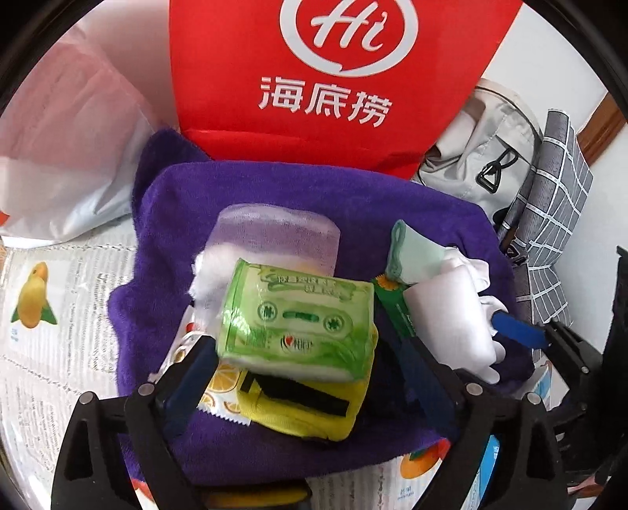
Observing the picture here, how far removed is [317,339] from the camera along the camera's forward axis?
0.109 metres

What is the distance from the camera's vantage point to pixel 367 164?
19.7 centimetres

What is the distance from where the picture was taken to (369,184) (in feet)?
0.637

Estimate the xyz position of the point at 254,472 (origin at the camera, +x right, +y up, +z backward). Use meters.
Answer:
(-0.030, -0.105, -0.092)

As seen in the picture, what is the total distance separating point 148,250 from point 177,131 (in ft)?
0.351

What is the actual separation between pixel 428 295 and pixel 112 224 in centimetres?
26.0

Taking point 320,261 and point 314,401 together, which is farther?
point 320,261

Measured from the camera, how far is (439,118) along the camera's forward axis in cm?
15.0

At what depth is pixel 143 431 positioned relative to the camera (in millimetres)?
46

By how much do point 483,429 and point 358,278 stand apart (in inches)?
5.80

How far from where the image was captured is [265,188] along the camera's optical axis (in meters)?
0.173

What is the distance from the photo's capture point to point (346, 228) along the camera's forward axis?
0.198m

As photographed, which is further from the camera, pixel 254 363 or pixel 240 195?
pixel 240 195

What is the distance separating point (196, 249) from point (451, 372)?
0.160 metres

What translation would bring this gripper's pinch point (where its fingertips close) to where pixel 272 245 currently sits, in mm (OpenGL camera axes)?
(-24, 52, -25)

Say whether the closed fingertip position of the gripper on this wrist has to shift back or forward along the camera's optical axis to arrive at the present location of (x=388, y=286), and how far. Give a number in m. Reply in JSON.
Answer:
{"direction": "forward", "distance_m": 0.053}

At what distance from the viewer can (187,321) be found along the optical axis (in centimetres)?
13.2

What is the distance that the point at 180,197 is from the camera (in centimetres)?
15.0

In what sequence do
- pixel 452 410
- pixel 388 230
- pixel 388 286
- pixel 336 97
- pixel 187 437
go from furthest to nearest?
pixel 388 230 → pixel 388 286 → pixel 336 97 → pixel 187 437 → pixel 452 410

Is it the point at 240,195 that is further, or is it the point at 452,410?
the point at 240,195

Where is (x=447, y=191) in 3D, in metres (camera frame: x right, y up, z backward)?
(0.162, 0.096, -0.241)

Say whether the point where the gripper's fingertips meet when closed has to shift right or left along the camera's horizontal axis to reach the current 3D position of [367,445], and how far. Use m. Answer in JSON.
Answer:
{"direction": "right", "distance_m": 0.034}

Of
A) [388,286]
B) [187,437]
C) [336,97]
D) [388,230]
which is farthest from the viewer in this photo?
[388,230]

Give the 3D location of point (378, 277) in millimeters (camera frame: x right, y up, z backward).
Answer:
(54, -3, -187)

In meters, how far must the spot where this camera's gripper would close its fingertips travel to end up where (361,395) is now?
0.051

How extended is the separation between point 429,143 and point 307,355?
0.202 meters

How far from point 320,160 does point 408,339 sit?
0.159 m
